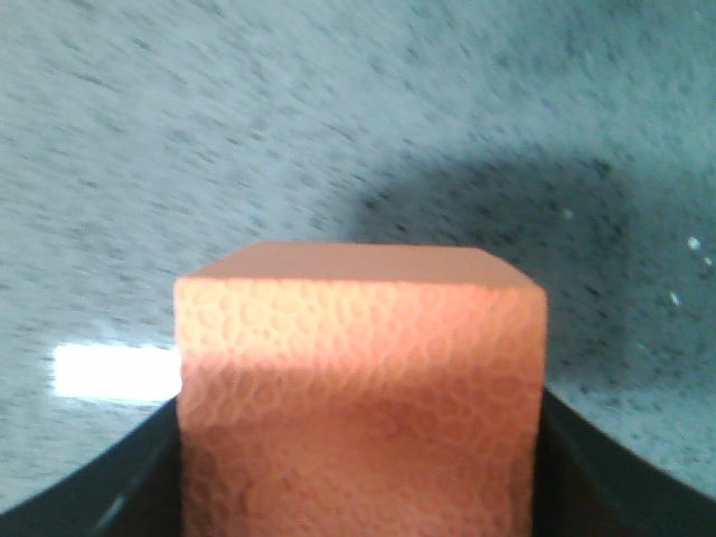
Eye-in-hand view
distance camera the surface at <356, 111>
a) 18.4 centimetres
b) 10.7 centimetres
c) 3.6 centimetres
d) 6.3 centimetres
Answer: a
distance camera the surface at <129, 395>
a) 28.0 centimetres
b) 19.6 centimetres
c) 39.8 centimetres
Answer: b
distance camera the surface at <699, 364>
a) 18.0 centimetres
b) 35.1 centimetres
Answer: a
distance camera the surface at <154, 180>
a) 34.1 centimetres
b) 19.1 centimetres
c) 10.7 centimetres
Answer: b
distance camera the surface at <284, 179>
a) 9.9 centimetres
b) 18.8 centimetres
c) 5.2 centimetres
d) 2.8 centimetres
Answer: b
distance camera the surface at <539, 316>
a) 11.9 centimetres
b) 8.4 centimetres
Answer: b
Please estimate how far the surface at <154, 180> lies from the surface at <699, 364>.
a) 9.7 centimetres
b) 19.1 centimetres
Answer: b
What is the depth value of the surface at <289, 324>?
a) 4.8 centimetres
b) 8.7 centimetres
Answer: b
